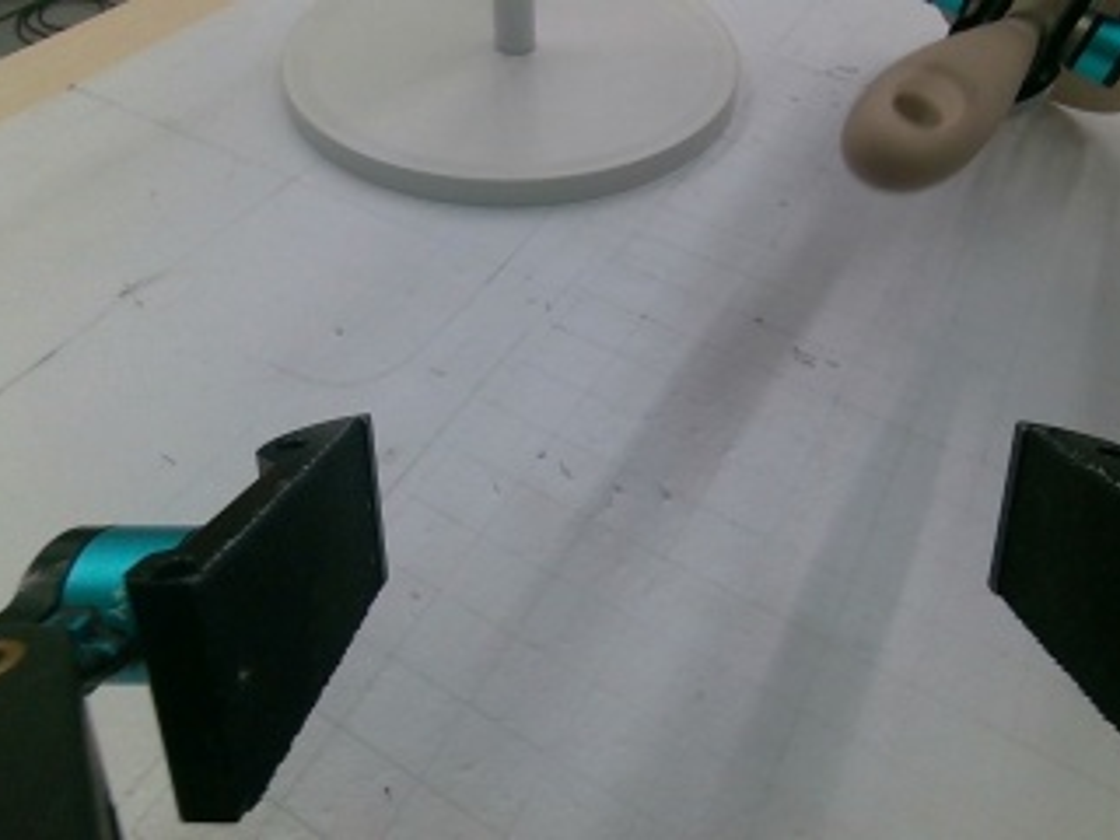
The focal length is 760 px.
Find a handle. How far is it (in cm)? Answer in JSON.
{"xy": [929, 113], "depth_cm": 15.9}
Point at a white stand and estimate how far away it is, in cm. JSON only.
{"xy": [512, 106], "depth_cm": 32.3}
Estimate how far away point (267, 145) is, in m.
0.318
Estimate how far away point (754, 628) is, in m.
0.201
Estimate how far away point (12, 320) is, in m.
0.255
